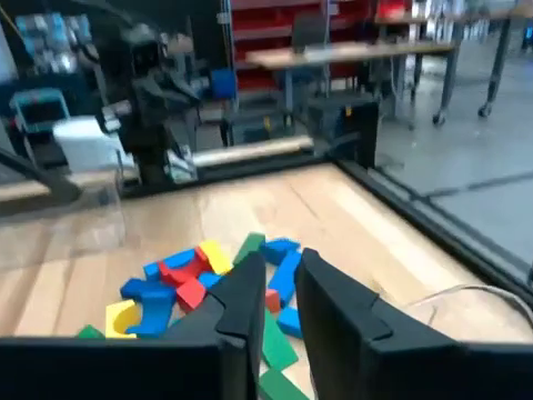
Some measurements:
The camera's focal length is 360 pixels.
If the yellow block @ 122,312 slid into the green block @ 281,357, which way would the green block @ 281,357 get knocked from the camera's view, left or right?
Answer:
right
Listing the green block @ 281,357 and the yellow block @ 122,312 by position from left to right, someone accidentally reversed the order. Which ended up first, the green block @ 281,357 or the yellow block @ 122,312?
Answer:
the green block
